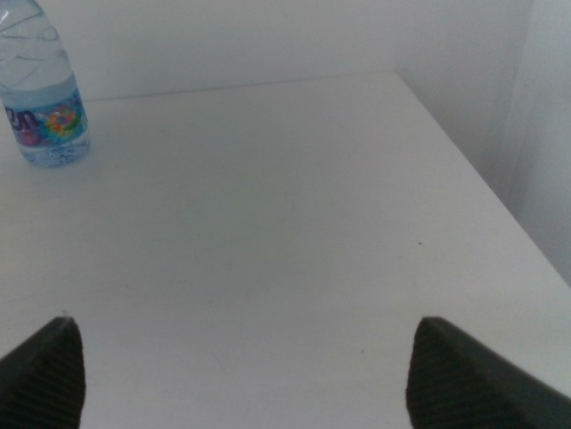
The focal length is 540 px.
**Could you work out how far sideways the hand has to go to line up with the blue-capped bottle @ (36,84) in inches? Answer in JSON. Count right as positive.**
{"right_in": -6.3}

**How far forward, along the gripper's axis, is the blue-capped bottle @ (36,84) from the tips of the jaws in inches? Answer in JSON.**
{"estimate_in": 14.2}

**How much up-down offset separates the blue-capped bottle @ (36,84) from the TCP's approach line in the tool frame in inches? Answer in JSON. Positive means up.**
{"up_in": 0.8}

